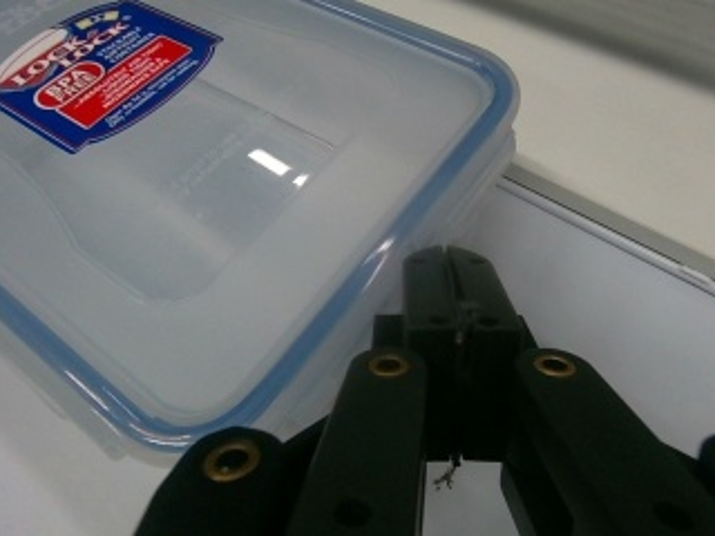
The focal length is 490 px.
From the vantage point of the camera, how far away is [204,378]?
15.4 centimetres

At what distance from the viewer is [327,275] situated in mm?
168

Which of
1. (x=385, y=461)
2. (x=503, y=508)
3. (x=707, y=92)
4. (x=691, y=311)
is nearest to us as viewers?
(x=385, y=461)

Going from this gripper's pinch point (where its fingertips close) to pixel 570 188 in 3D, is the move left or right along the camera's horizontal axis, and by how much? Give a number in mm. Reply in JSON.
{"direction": "right", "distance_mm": 58}

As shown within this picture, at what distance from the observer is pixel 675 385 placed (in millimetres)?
141

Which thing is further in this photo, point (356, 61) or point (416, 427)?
point (356, 61)

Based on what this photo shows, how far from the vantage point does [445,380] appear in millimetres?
80

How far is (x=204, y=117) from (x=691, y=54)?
0.206 m

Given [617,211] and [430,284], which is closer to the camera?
[430,284]

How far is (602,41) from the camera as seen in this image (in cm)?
20.3

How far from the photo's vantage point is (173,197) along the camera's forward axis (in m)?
0.193

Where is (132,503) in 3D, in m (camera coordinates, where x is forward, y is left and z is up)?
(0.143, 0.064, -0.068)

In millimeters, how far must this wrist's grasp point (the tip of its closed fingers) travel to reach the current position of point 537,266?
73

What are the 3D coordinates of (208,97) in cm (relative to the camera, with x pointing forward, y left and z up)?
(21.0, 6.2, 7.2)

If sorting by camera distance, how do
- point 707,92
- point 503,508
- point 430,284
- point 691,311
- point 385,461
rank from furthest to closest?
1. point 707,92
2. point 691,311
3. point 503,508
4. point 430,284
5. point 385,461

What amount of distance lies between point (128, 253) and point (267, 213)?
0.173ft

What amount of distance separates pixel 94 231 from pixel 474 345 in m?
0.165

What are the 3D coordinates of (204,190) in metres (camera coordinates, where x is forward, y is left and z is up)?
(0.193, 0.059, 0.030)

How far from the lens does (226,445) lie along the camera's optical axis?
0.063 m

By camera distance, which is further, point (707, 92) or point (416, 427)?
point (707, 92)

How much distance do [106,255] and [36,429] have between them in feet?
0.203

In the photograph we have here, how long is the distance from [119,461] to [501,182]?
15.9 cm

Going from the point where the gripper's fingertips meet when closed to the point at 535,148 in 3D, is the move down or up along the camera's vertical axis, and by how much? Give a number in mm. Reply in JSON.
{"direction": "up", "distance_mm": 53}

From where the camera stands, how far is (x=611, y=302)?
0.157 m

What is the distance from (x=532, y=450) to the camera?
67mm

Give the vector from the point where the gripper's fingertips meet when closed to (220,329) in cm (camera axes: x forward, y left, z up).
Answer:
(5.6, 6.3, -1.2)

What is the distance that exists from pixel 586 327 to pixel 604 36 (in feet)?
0.445
